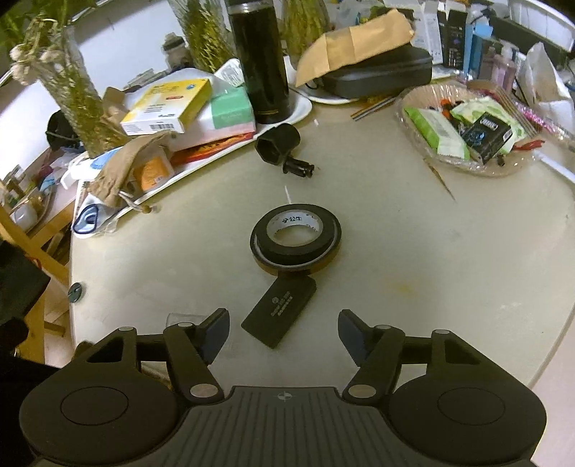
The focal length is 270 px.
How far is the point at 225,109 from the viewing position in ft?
1.113

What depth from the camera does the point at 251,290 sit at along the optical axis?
0.833ft

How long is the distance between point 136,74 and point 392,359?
1047 mm

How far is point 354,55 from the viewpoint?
307 mm

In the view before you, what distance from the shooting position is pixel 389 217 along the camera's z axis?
0.271 meters

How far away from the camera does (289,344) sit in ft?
0.726

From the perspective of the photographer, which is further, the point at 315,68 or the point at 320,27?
the point at 320,27

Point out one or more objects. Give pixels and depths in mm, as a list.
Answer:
- flat black rectangular card-like case [278,311]: 220 mm
- pale round desk [413,252]: 246 mm

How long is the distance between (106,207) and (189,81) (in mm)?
223

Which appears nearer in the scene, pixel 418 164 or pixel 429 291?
pixel 429 291

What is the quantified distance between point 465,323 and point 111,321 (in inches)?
14.56

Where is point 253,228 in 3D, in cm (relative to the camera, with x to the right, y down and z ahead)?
(-3.4, -2.3, 29.2)

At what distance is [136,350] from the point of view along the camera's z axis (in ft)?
0.238

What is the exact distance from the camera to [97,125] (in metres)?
0.365

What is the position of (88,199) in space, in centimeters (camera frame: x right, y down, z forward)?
(-27.7, -7.1, 30.3)

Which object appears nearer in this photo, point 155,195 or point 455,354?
point 455,354

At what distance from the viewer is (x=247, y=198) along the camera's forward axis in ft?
1.044

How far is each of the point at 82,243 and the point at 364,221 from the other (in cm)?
40.8
